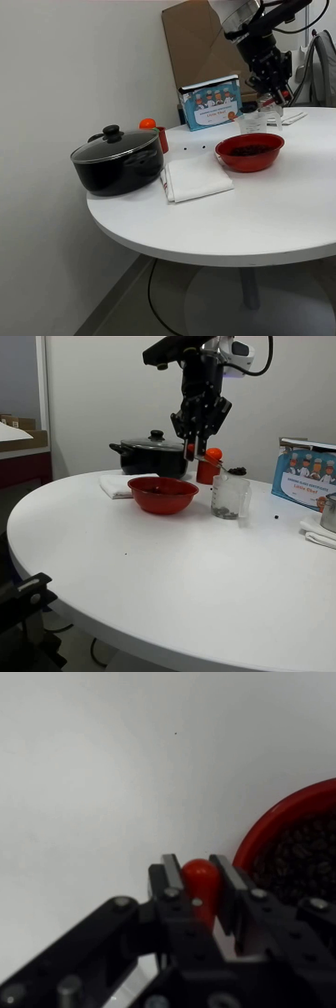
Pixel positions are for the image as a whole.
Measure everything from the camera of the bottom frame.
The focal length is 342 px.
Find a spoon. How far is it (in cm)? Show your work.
Location: (201, 877)
Edge pixels: (196, 858), (213, 923)
Span in pixels = sqrt((213 - 196)^2 + (923 - 858)^2) = 67 px
Actual span ≈ 3.0 cm
Distance = focal length * actual span / span in pixels = 342 * 3.0 / 67 = 15.3 cm
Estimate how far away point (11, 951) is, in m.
0.362
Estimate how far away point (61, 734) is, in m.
0.326
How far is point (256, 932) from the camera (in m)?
0.114
